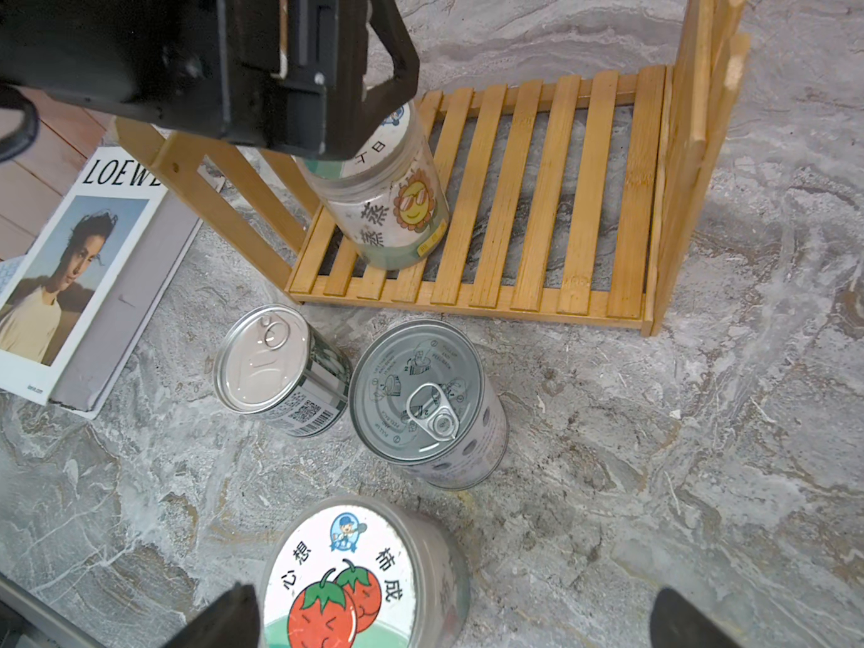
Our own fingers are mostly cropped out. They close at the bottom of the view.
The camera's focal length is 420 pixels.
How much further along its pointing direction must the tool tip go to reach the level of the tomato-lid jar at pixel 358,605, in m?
The tomato-lid jar at pixel 358,605 is 0.06 meters ahead.
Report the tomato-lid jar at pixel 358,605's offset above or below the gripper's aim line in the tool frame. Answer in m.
The gripper should go 0.08 meters down.
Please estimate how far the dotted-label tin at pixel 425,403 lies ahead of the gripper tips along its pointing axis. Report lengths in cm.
Roughly 13 centimeters ahead of the tips.
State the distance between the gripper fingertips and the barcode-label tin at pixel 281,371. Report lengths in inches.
9 inches.
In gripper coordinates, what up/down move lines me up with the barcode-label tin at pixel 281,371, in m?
The gripper should go 0.04 meters down.
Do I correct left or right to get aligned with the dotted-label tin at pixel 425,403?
The answer is left.
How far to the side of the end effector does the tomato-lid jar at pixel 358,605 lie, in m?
Just about 0.04 meters left.
